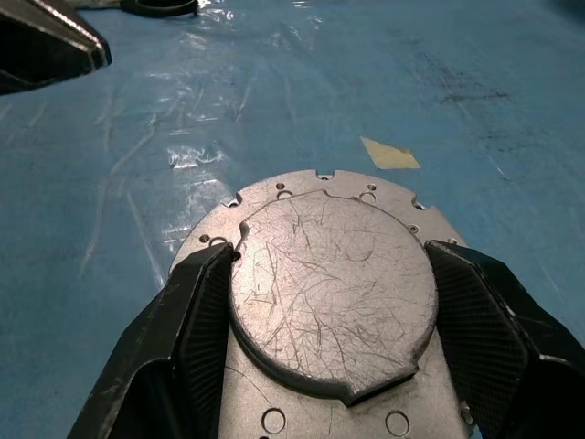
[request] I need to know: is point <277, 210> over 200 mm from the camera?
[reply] No
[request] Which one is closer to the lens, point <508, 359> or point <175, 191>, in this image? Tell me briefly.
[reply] Point <508, 359>, it seems.
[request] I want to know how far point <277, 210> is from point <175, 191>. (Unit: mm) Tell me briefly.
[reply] Looks like 84 mm.
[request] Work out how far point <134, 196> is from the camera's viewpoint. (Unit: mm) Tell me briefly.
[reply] Estimated at 169 mm.
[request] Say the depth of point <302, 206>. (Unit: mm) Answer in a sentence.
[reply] Point <302, 206> sits about 108 mm away.
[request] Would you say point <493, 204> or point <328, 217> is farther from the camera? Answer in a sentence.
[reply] It's point <493, 204>.
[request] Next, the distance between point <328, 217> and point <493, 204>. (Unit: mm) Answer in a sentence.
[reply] I'd say 118 mm.
